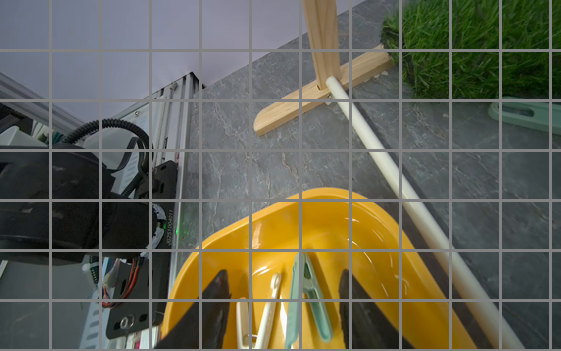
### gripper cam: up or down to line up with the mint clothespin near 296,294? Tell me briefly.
Should be down.

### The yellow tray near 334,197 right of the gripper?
Yes

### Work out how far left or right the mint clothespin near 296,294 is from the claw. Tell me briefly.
Probably 0.9 centimetres right.

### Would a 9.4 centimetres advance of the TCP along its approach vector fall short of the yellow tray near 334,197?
No

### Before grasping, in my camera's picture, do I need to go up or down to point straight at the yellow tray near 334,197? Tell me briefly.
Go up.

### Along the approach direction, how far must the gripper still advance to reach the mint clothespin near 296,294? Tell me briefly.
Roughly 2.8 centimetres ahead of the tips.

